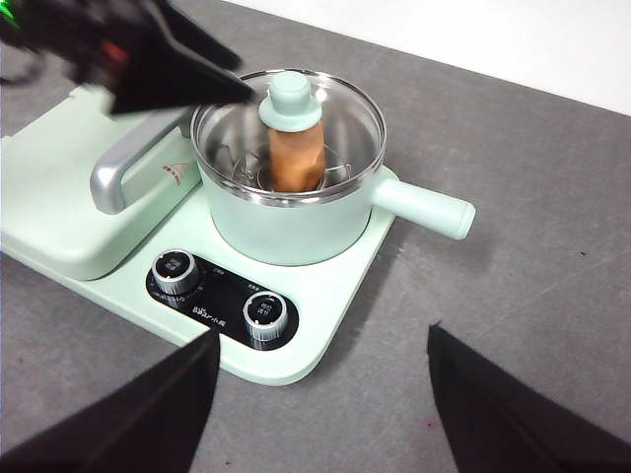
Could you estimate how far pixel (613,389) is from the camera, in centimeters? 38.7 cm.
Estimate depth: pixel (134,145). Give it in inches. 14.4 in.
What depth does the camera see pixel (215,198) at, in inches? 14.1 in.
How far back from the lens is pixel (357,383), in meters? 0.382 m.
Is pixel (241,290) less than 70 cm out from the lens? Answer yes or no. Yes.
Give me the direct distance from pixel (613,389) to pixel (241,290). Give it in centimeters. 33.3 cm.
